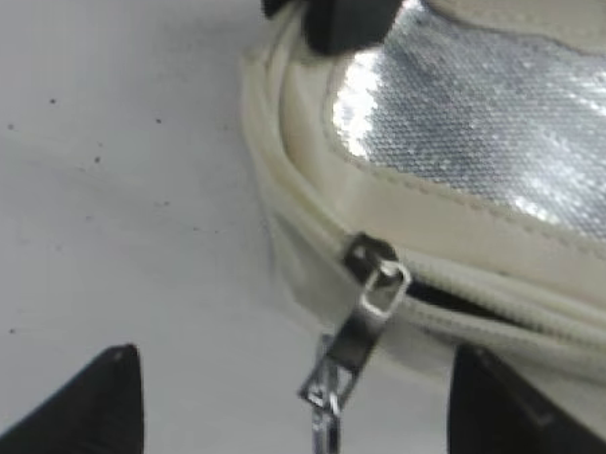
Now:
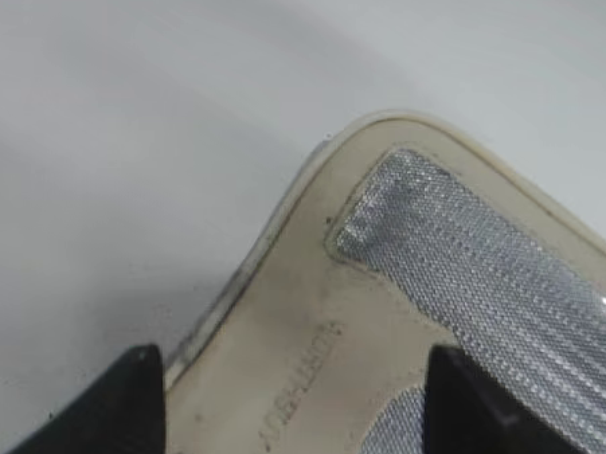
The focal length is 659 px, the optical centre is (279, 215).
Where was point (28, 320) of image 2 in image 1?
[120, 43]
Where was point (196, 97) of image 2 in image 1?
out of view
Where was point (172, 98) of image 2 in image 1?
out of view
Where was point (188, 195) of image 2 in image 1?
out of view
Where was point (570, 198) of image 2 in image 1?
out of view
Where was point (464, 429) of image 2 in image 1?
on the gripper
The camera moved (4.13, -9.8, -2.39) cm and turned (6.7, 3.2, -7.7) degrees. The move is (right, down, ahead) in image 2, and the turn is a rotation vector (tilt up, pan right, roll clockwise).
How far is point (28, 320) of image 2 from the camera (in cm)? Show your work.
Match in image 1: (120, 43)
Lens distortion: small
Without the rotation = (120, 43) rotated by (-6.7, -3.2, 7.7) degrees = (104, 99)
Disparity in y = 99 - 320 = -221 px
Pixels from centre = 99 - 215 = -116 px
Depth = (focal length * move down - pixels from centre * move ahead) / disparity = (659 * (-9.8) - (-116) * (-2.39)) / (-221) = (-6458.2 - 277.24) / (-221) = -6735.44 / (-221) = 30.5 cm
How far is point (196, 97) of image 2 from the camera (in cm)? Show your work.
Match in image 1: out of view, so can't triangulate
Estimated depth: about 36.6 cm
